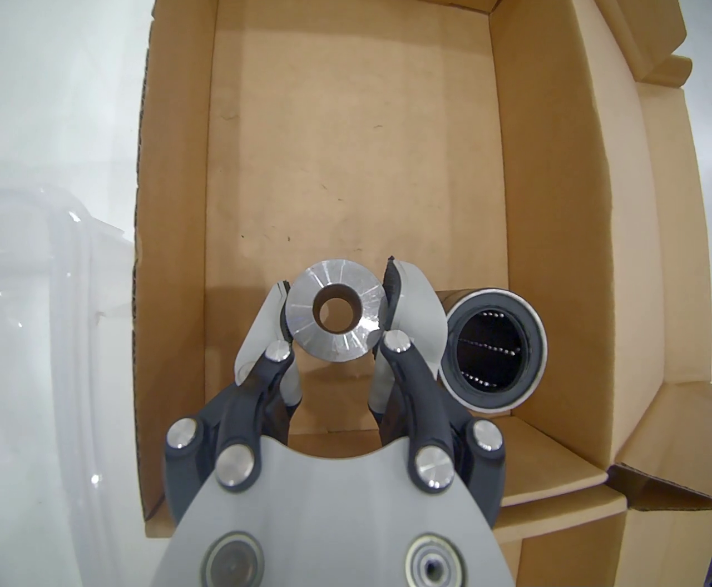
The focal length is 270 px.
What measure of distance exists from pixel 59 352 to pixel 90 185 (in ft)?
0.347

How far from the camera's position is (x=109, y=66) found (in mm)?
163

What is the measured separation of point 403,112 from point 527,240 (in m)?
0.121

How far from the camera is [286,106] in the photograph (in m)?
0.171

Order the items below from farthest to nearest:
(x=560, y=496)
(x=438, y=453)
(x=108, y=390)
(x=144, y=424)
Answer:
(x=108, y=390) > (x=560, y=496) > (x=144, y=424) > (x=438, y=453)

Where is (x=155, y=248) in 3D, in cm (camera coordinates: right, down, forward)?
(-7.9, -1.4, 10.9)

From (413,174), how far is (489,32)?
5.48 inches

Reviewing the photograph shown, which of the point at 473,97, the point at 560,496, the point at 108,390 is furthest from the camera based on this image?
the point at 473,97

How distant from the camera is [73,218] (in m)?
0.157

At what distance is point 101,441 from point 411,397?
0.197m

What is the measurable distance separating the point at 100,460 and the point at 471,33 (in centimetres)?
39.2

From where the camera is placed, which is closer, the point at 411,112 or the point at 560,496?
the point at 560,496

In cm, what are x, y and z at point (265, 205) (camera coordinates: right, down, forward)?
(-5.1, -4.8, 16.7)

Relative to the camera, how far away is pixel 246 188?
0.166m

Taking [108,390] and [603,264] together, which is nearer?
[603,264]

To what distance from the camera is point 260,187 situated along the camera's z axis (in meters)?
0.167

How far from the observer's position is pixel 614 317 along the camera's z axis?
0.120 meters

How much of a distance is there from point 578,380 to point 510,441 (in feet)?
0.170

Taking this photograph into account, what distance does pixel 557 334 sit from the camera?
148mm

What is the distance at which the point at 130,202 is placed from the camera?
0.162 m

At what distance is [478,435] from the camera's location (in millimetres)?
68

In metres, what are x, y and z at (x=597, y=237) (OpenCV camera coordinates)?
(0.130, -0.023, 0.128)

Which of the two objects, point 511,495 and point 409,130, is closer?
point 511,495
